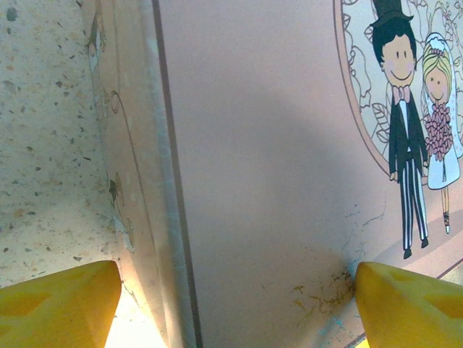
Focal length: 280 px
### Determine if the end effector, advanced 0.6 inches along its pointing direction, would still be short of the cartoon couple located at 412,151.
Yes.

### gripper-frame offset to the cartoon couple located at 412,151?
Right: 72 millimetres; up: 29 millimetres; forward: 39 millimetres.

